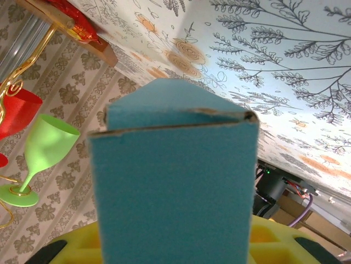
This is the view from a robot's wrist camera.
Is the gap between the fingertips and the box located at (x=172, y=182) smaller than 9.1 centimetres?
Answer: yep
